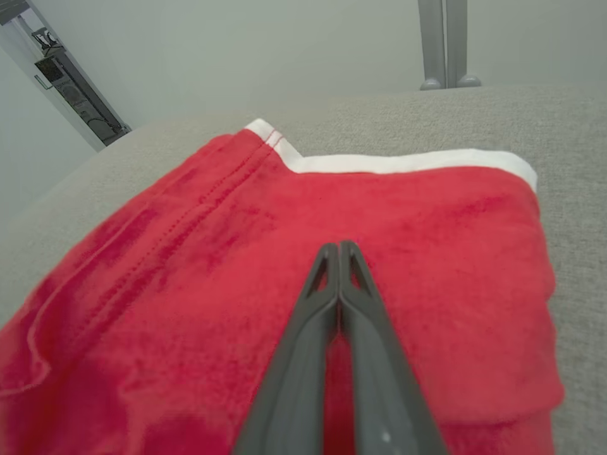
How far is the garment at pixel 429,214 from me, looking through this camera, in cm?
11.5
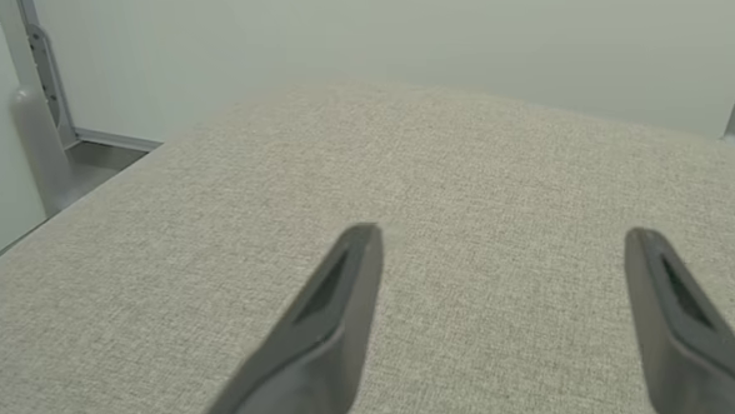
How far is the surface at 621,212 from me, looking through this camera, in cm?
31.9
